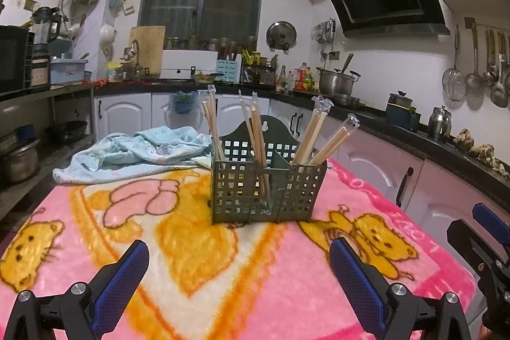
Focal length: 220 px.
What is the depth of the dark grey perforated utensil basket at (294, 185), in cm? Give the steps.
True span ≈ 17.5 cm
Edges: (268, 115), (269, 221)
Apparent span = √((269 − 268)² + (221 − 115)²) = 106 px
Distance from the camera = focal length × true span ÷ apparent span = 220 × 17.5 ÷ 106 = 36.3 cm
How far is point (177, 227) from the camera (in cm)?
32.4
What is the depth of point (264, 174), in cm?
32.1
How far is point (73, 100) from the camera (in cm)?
115.2
